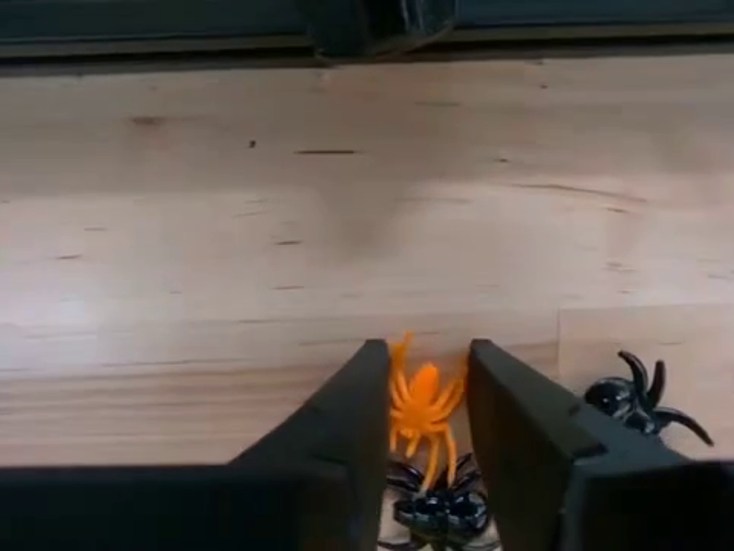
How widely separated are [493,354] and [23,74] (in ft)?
0.36

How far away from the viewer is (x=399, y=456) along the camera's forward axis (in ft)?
0.35

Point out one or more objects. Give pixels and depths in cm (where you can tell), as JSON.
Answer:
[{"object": "orange spider trinket", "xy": [421, 392], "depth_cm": 10.4}, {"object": "dark frame rail", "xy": [250, 19]}]

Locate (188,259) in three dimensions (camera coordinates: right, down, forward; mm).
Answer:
(-37, -3, 104)

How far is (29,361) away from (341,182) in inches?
3.04

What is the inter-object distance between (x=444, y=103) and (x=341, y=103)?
0.02 metres

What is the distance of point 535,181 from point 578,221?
12mm

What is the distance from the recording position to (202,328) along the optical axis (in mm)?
106

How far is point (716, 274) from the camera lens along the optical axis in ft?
0.33

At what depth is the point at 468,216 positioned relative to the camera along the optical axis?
101 millimetres

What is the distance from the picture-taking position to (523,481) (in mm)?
71

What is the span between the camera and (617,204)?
9.9 cm

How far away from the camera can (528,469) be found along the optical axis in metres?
0.07

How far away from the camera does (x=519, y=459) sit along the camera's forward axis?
2.85 inches

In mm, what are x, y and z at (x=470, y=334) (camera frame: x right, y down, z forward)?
(22, 12, 104)

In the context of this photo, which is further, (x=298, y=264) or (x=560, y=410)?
(x=298, y=264)

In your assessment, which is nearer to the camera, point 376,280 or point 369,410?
point 369,410
